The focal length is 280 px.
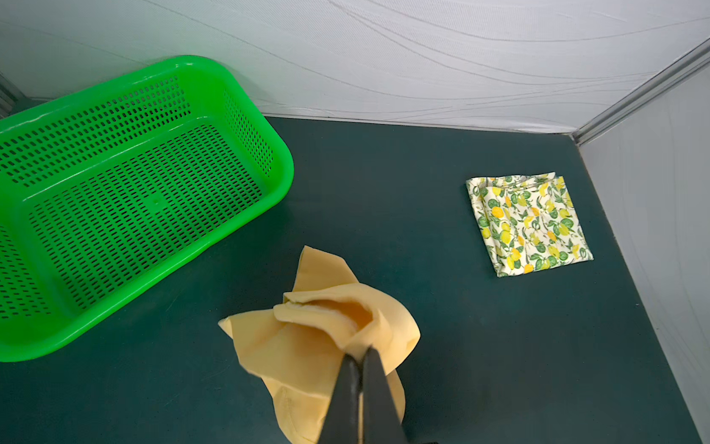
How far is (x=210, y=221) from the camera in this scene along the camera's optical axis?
45.4 cm

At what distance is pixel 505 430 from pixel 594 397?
7.11 inches

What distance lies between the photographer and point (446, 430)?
434 mm

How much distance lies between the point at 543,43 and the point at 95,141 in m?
0.714

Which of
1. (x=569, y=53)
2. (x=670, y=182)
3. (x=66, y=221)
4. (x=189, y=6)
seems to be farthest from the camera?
(x=670, y=182)

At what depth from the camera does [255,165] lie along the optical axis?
0.490m

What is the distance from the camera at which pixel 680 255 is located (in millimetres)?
545

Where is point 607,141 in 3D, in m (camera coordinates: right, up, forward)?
(0.578, 0.173, 0.640)

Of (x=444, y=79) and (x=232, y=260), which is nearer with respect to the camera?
(x=232, y=260)

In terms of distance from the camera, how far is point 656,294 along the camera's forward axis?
0.578 meters

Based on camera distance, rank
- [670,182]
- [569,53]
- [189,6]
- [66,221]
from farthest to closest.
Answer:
[670,182], [569,53], [66,221], [189,6]

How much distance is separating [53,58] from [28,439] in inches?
18.52

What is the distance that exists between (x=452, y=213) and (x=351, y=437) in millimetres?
527

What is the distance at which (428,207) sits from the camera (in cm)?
54.7

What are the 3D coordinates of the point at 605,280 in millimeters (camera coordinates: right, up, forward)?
(499, -108, 570)

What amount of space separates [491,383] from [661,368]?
0.351 m

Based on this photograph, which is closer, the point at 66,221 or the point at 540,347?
the point at 66,221

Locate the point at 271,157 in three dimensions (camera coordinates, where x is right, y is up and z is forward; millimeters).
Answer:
(-129, 94, 435)

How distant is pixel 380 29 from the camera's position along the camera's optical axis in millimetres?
411

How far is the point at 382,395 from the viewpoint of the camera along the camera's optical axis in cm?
7.6

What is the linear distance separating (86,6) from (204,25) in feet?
0.445

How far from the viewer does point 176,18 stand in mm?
373

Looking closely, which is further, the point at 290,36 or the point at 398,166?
the point at 398,166
